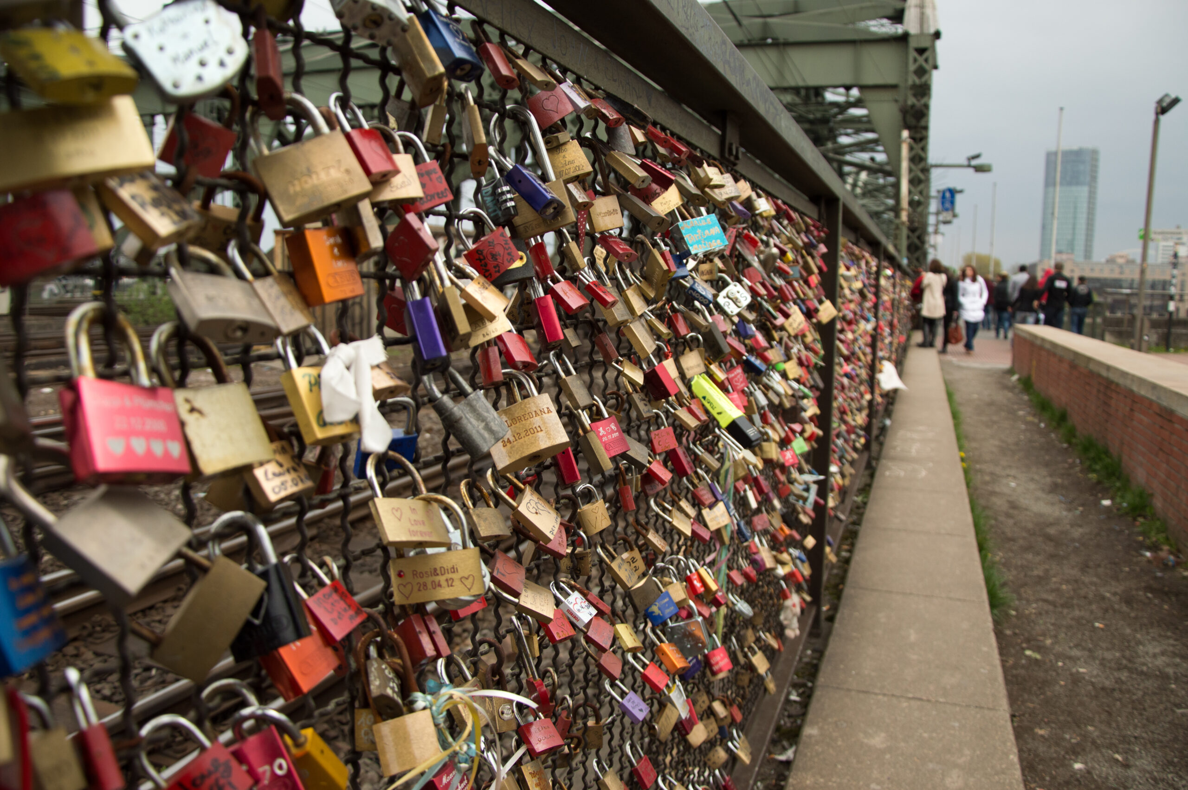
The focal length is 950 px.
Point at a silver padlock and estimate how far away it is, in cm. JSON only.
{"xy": [219, 303], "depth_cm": 40.6}
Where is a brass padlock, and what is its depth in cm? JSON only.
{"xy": [213, 410], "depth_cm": 40.7}
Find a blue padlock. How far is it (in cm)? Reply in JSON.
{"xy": [424, 329], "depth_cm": 52.3}
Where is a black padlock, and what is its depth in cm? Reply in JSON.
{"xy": [274, 599], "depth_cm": 44.9}
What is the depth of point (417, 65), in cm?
51.9
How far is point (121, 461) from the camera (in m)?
0.359
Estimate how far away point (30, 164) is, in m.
0.346
